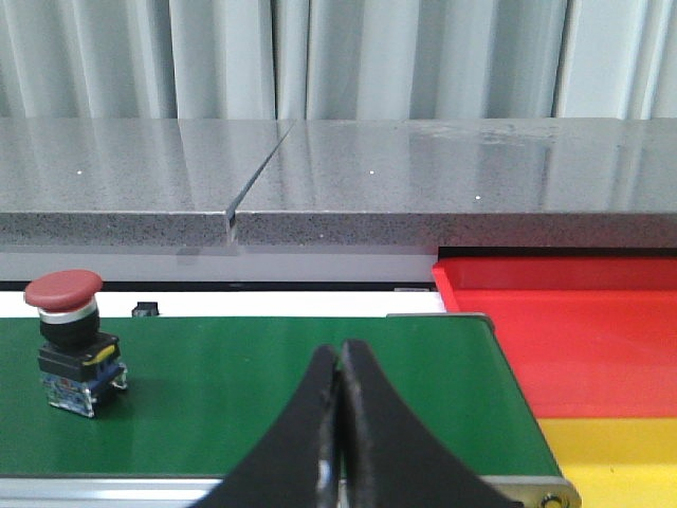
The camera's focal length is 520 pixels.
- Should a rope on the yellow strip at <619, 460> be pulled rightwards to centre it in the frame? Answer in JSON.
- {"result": "no"}
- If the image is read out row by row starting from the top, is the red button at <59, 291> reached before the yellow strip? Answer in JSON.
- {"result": "yes"}
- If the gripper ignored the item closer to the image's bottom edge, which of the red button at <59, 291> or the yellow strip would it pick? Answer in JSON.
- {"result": "the red button"}
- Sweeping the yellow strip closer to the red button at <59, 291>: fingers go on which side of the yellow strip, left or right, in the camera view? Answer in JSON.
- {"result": "right"}
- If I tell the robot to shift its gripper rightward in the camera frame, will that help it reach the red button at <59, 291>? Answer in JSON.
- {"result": "no"}
